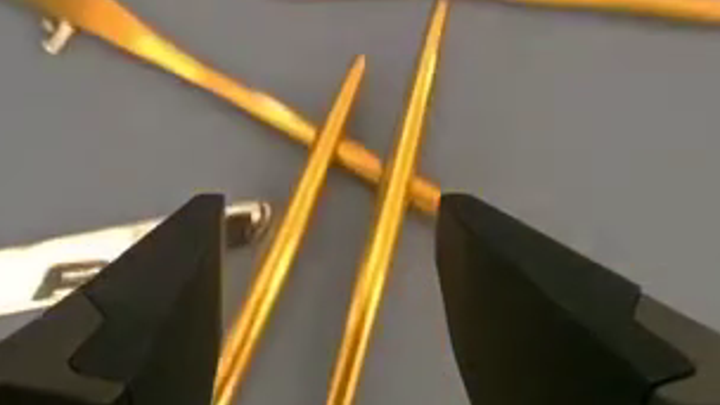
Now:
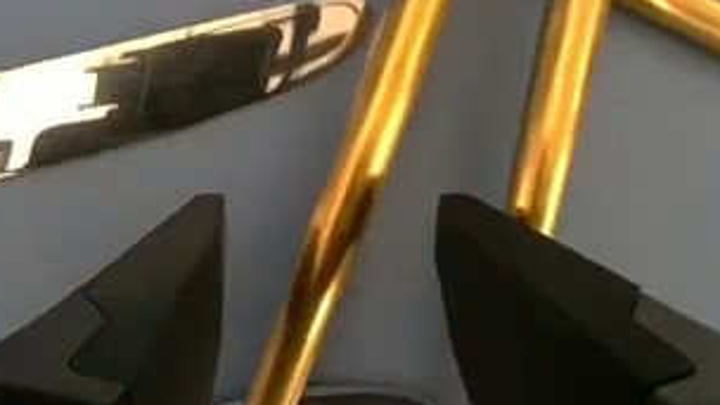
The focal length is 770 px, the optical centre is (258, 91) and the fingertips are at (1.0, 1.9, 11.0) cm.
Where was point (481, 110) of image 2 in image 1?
[331, 275]
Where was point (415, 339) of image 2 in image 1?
out of view
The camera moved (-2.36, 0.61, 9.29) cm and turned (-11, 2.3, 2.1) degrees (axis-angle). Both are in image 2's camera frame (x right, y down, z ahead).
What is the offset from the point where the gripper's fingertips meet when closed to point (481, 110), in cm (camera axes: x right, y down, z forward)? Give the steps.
Match in image 1: (331, 275)
Lens distortion: small
Corrected for the turn = (331, 275) rotated by (11, -2.3, -2.1) degrees = (302, 121)
Parallax in x = 302 - 481 = -179 px
Pixels from centre = 302 - 258 = 44 px
Depth = (focal length × move right - pixels from centre × move ahead) / parallax = (770 × (-2.36) - 44 × 9.29) / (-179) = (-1817.2 - 408.76) / (-179) = -2225.96 / (-179) = 12.4 cm
Right of the camera = (x - centre x) × depth / focal length = (481 - 258) × 12.4 / 770 = 3.6 cm
Down from the camera = (y - centre y) × depth / focal length = (110 - 91) × 12.4 / 770 = 0.3 cm
From the fingertips = (right, down, depth) - fingertips = (3.6, 0.3, 12.4) - (1.0, 1.9, 11.0) = (2.6, -1.6, 1.4) cm
If I closed now, would that point be between the fingertips? no
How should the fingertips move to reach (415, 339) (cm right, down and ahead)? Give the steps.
Match in image 1: out of view, so can't triangulate
Estimated depth ≈ 11.9 cm
Right of the camera = (x - centre x) × depth / focal length = (415 - 258) × 11.9 / 770 = 2.4 cm
Down from the camera = (y - centre y) × depth / focal length = (339 - 91) × 11.9 / 770 = 3.8 cm
From the fingertips = (right, down, depth) - fingertips = (2.4, 3.8, 11.9) - (1.0, 1.9, 11.0) = (1.4, 1.9, 0.9) cm
If I closed now, would that point be between the fingertips? no
